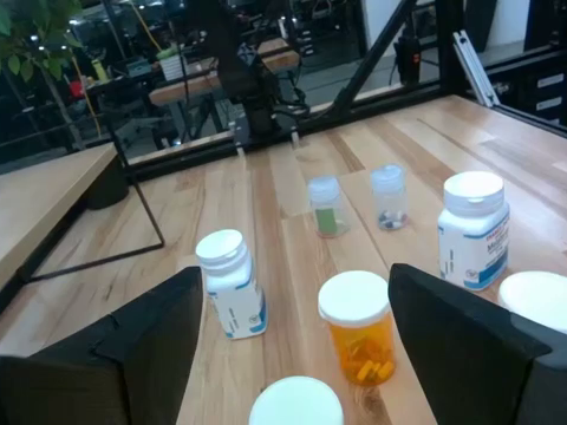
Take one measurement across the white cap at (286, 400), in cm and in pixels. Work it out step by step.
Physical span ≈ 4.0 cm
Opposite edges: (255, 400), (338, 400)
Span in the image = 338 - 255 = 83 px
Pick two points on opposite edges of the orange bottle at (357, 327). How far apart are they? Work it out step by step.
Physical span ≈ 7.6 cm
Opposite edges: (349, 271), (366, 384)
Span in the image = √((366 - 349)² + (384 - 271)²) = 114 px
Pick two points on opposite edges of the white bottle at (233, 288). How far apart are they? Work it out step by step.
Physical span ≈ 9.0 cm
Opposite edges: (214, 232), (249, 335)
Span in the image = √((249 - 214)² + (335 - 232)²) = 109 px
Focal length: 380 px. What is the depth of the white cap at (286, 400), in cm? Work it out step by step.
Depth = focal length × physical span / span in the image = 380 × 4.0 / 83 = 18.3 cm
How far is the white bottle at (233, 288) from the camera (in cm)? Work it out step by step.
Depth = focal length × physical span / span in the image = 380 × 9.0 / 109 = 31.4 cm
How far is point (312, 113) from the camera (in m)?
0.746
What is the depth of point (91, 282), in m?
0.472
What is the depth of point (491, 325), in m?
0.068
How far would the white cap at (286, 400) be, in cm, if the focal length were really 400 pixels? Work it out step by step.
Depth = focal length × physical span / span in the image = 400 × 4.0 / 83 = 19.3 cm
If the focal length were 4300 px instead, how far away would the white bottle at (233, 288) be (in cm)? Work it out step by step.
Depth = focal length × physical span / span in the image = 4300 × 9.0 / 109 = 355.0 cm
